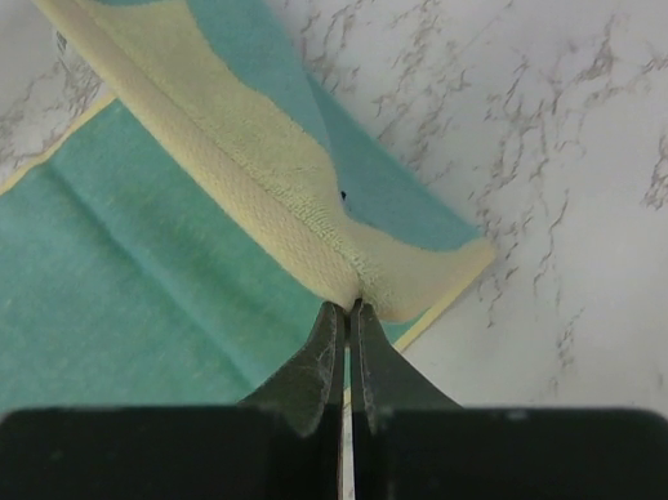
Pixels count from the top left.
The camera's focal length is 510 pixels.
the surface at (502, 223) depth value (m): 0.30
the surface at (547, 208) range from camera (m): 0.30
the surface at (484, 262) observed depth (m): 0.29
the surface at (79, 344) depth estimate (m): 0.31
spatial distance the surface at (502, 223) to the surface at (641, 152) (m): 0.10
